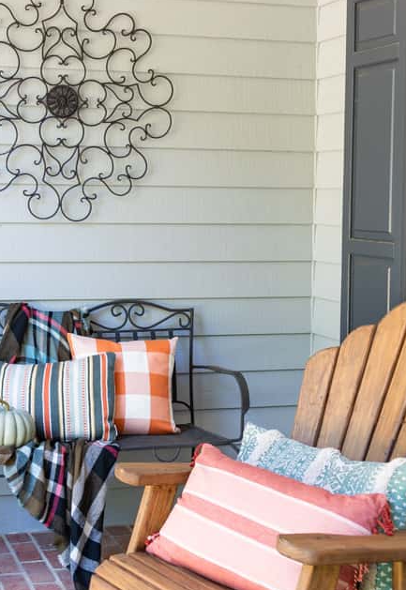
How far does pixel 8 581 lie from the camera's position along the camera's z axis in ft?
13.6

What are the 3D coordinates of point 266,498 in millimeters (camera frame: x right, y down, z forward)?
(158, 504, 2790)

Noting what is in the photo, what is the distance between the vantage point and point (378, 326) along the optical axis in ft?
10.8

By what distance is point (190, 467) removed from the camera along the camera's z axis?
3.11m

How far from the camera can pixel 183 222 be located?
491 cm

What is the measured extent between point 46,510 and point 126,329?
105cm

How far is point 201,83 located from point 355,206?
2.87 feet

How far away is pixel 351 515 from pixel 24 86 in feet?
8.64

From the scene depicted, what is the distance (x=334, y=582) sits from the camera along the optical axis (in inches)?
97.0

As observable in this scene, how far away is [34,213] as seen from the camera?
4.69 m

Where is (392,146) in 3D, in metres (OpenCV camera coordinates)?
(0.71, -0.56, 4.33)

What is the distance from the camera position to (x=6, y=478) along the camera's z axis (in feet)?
13.6

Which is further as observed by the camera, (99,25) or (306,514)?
(99,25)

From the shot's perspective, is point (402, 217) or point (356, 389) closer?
point (356, 389)

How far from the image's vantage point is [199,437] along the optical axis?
4.47 m

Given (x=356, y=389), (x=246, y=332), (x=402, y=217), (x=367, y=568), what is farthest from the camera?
(x=246, y=332)

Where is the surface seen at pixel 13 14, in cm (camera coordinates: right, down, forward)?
(-76, -113, 460)

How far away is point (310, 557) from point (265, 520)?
38 centimetres

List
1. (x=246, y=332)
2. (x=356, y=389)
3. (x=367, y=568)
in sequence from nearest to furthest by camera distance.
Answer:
(x=367, y=568)
(x=356, y=389)
(x=246, y=332)

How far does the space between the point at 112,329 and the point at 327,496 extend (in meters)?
2.23

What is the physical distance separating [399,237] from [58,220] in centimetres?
142

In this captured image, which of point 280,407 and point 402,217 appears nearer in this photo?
point 402,217

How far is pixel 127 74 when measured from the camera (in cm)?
477
